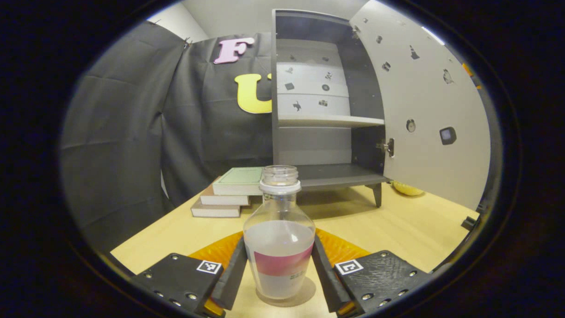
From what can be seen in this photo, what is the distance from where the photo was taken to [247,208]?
0.498m

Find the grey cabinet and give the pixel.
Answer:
[326, 128]

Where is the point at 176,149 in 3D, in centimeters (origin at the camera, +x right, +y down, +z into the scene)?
(-65.5, -6.5, 74.9)

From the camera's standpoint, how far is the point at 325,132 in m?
0.637

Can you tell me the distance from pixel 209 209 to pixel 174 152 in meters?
0.593

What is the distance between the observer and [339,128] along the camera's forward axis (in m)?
0.637

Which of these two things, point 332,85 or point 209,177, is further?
point 209,177

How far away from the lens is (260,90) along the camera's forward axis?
79.0 centimetres

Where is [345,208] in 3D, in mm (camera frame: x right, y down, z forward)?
(228, 204, 472)

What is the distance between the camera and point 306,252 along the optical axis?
0.093 metres

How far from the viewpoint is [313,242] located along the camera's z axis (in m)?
0.100

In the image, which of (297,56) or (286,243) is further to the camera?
(297,56)

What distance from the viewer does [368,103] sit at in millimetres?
479

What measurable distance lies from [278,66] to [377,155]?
646 mm

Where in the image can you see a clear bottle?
(280, 248)

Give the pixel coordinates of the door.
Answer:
[425,156]

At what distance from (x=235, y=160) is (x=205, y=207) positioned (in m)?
0.438

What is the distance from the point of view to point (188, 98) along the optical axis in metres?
0.720

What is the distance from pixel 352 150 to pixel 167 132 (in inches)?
42.19

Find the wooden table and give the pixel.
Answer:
(400,225)

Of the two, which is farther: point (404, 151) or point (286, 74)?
point (286, 74)
